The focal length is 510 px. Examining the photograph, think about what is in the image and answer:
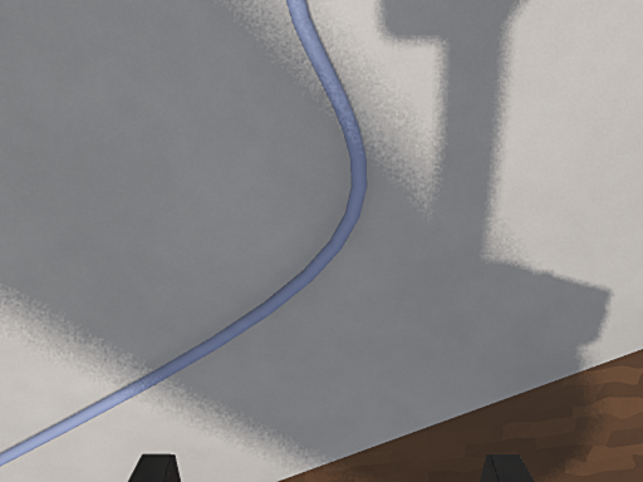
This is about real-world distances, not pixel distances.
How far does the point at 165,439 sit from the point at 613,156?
23.8cm

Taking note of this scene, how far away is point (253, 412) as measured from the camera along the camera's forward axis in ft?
0.814

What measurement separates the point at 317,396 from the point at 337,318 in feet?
0.158

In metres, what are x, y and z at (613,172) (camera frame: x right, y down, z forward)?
(0.110, -0.026, 0.192)

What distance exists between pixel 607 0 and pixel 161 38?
0.465ft

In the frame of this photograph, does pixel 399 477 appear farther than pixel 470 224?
Yes

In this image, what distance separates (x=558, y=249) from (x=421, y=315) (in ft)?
0.205

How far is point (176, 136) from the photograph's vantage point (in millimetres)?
177

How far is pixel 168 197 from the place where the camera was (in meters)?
0.188

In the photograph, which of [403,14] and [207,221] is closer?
[403,14]

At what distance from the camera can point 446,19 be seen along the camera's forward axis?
6.38 inches

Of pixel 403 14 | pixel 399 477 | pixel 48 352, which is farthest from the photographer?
pixel 399 477

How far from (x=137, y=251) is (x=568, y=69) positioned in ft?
0.557

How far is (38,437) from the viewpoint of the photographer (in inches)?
9.57

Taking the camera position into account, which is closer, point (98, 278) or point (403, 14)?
point (403, 14)

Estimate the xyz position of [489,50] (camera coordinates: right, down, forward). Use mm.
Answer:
(55, -63, 167)

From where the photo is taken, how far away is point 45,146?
0.578 feet

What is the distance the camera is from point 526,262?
21.1 cm

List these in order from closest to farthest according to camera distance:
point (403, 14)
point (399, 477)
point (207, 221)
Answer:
point (403, 14) → point (207, 221) → point (399, 477)

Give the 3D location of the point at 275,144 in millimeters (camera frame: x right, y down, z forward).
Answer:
(-16, -34, 180)

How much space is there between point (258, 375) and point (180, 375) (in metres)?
0.036

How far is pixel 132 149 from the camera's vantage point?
0.178m

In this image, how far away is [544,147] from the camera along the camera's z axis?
18.6 centimetres
